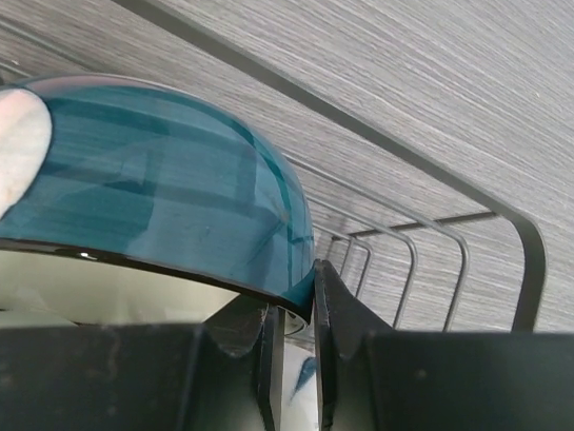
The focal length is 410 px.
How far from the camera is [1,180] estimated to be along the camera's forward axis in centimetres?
8.6

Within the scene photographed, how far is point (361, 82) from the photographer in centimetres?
25.8

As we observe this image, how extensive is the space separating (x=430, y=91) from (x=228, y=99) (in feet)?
0.477

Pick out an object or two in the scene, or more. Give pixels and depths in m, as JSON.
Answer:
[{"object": "teal bowl", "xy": [158, 189], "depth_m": 0.091}]

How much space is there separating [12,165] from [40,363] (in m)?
0.069

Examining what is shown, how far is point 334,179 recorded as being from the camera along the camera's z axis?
0.251 meters

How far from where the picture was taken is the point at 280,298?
3.99 inches

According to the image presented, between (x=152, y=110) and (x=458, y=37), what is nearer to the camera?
(x=152, y=110)

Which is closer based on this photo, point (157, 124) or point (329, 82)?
point (157, 124)

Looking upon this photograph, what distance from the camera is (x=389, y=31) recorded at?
0.266 metres

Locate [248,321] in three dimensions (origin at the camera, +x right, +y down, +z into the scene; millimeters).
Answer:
(-8, 23, 88)

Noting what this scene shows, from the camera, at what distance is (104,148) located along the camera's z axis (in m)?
0.091

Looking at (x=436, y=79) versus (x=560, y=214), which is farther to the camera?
(x=560, y=214)

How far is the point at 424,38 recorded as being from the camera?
0.279 meters

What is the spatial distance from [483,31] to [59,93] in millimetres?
307

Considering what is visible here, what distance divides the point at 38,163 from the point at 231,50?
0.509 feet

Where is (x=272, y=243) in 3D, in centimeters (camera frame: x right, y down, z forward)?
(-0.4, 0.7, 10.6)

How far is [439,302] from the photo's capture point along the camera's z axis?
289mm
